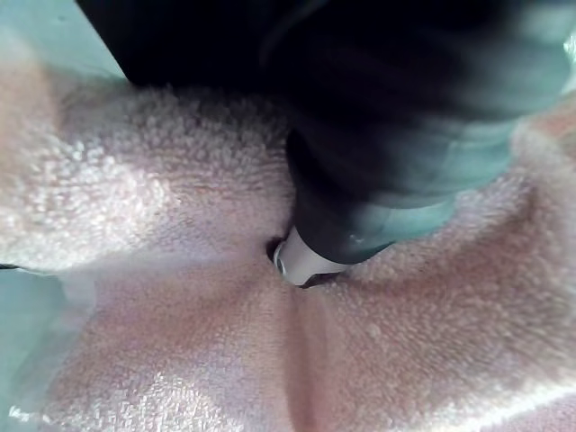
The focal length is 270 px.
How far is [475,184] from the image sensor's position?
7.7cm

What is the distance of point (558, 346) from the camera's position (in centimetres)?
8.6

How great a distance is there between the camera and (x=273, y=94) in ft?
0.25

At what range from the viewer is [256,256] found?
0.11m

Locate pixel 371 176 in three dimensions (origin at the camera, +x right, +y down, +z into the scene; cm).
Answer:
(2.1, -1.4, 7.5)

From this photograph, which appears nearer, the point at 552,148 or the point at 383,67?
the point at 383,67

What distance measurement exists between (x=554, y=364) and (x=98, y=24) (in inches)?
7.66

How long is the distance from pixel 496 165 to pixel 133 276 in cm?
12.5

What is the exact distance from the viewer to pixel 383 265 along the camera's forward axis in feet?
0.26

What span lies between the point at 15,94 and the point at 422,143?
0.445 ft

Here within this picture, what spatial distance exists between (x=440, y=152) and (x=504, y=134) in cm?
1.6

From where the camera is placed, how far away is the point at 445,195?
0.259 feet

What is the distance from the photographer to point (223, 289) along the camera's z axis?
0.351ft

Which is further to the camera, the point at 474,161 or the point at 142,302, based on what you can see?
the point at 142,302

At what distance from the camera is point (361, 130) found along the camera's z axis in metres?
0.07

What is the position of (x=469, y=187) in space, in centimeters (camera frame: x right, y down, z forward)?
(4.9, -1.1, 7.6)

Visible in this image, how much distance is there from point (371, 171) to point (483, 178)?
0.03 metres

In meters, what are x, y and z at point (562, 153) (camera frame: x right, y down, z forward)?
(0.095, -0.026, 0.096)

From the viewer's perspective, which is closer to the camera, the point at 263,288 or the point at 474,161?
the point at 474,161

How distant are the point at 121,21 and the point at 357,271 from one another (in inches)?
4.75

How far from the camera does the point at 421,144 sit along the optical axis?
6.7 centimetres
